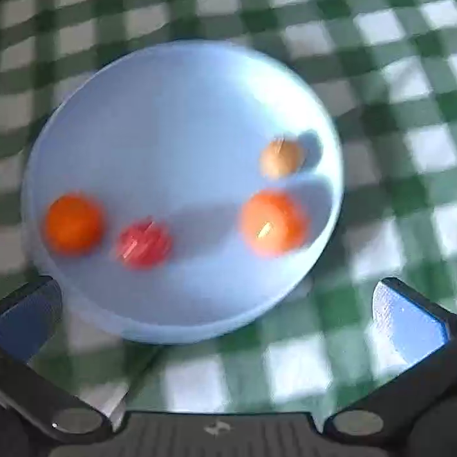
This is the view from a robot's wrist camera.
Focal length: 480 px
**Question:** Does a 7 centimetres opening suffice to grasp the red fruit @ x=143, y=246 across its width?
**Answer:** yep

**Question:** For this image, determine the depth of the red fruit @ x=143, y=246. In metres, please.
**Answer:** 0.262 metres

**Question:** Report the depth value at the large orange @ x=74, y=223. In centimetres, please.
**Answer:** 26.8 centimetres

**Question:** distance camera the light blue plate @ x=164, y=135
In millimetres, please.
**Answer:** 314 millimetres

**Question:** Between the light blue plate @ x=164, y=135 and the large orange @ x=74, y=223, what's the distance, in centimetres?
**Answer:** 8.5 centimetres

